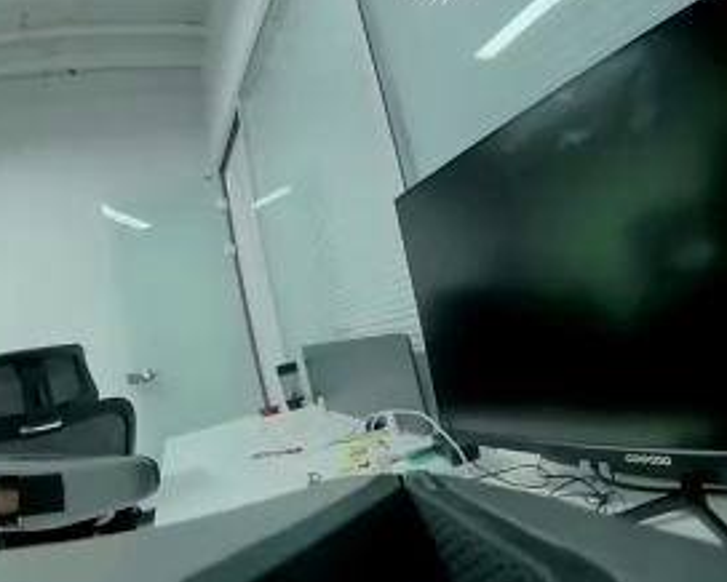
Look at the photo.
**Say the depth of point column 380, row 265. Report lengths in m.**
Approx. 0.995 m.

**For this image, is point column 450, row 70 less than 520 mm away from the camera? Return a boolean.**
False

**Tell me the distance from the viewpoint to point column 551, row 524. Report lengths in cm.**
Approx. 7.2 cm.

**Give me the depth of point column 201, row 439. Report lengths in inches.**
Approx. 56.9 in.

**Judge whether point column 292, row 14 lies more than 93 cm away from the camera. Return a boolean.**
True

